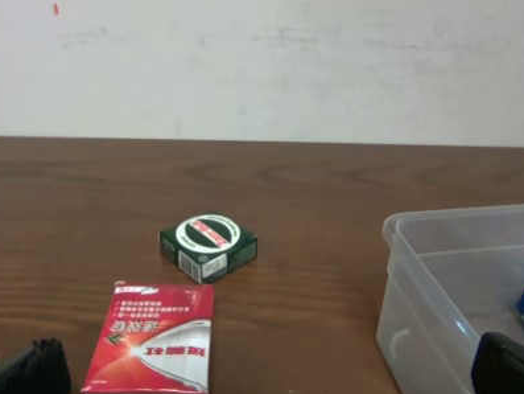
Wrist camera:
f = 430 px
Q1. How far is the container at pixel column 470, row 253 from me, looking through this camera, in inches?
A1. 12.2 in

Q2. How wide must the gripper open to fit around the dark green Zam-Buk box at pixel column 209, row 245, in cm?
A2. 6.8 cm

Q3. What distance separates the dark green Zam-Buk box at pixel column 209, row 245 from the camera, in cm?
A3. 36.2 cm

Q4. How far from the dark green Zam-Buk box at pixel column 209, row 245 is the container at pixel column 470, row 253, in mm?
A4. 203 mm

